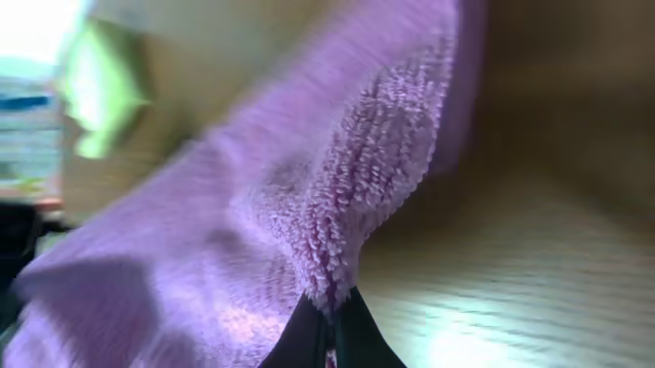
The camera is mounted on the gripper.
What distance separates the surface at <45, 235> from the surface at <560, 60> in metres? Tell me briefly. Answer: roughly 0.363 m
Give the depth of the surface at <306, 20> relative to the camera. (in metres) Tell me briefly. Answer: About 0.202 m from the camera.
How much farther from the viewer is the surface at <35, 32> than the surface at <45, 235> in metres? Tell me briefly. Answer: Estimated 0.478 m.
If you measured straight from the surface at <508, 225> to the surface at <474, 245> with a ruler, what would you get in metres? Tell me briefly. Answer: roughly 0.016 m
